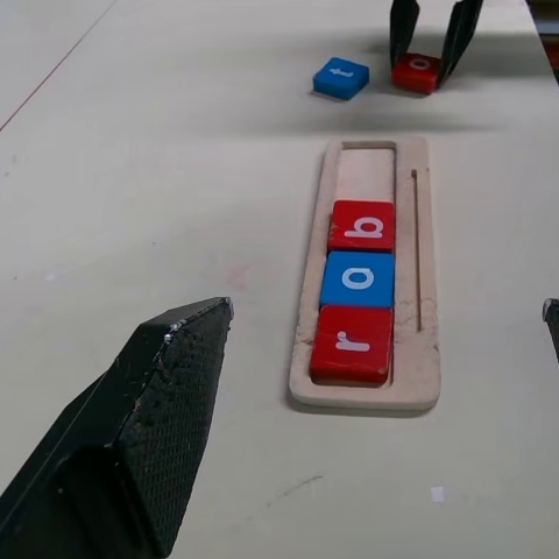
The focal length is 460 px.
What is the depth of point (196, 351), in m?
0.082
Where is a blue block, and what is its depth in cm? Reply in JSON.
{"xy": [359, 278], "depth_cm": 20.3}
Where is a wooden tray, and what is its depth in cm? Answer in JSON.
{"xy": [355, 175], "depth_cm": 25.8}
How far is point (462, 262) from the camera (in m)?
0.218
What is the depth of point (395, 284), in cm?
20.5
